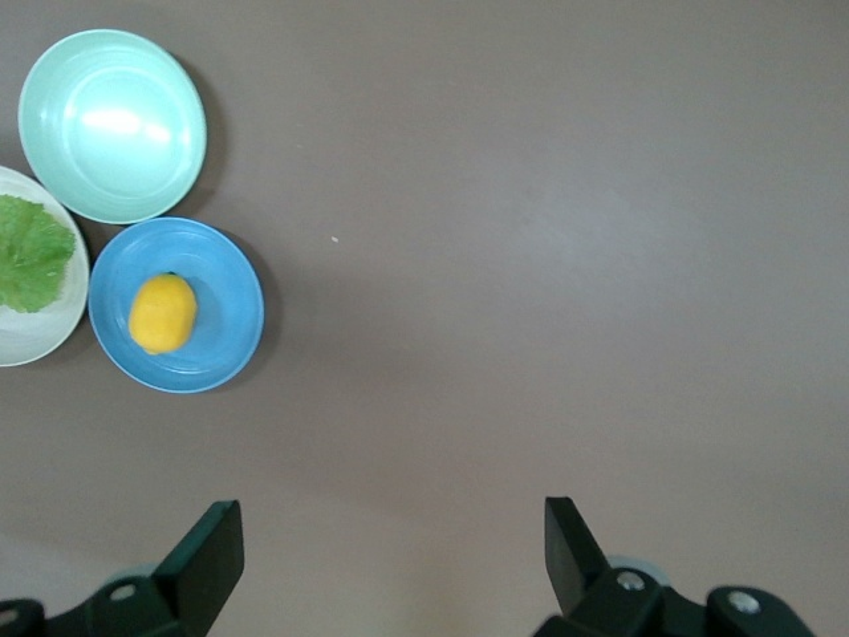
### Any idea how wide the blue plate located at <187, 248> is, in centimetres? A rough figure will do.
I'd say 20 centimeters.

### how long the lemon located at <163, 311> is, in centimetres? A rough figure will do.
It's about 9 centimeters long.

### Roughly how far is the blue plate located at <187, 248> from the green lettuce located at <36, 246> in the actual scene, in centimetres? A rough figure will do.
Estimated: 17 centimeters.

